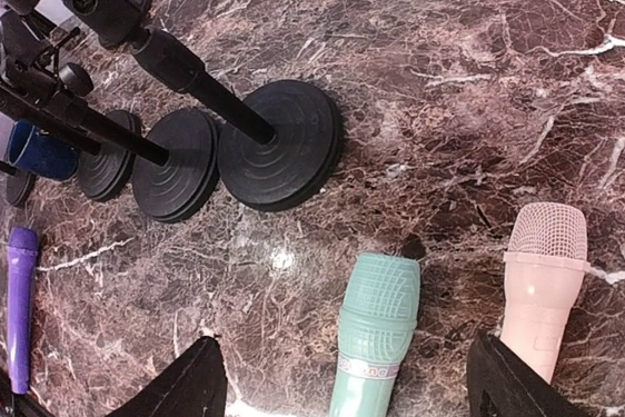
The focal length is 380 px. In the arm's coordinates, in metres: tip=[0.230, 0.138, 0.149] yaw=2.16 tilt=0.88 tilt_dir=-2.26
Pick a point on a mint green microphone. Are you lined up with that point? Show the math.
Mint green microphone: pixel (379, 311)
Going straight down, the gripper lands at: (415, 333)
Offset right in the image ≈ -0.017 m
Offset up in the image ≈ 0.013 m
Image right, in the arm's axes = (cos(yaw), sin(yaw)) = (cos(2.16), sin(2.16)) = (-0.556, 0.831)
Image up, in the arm's axes = (-sin(yaw), cos(yaw)) = (-0.831, -0.556)
Move = offset right · image right + offset up · image up = -0.017 · (-0.556, 0.831) + 0.013 · (-0.831, -0.556) = (-0.001, -0.021) m
New position = tip + move = (0.230, 0.138) + (-0.001, -0.021) = (0.229, 0.117) m
Distance to move = √((-0.001)² + (-0.021)²) = 0.021 m
Lined up (within 0.02 m)? 0.021 ≥ 0.02, so no
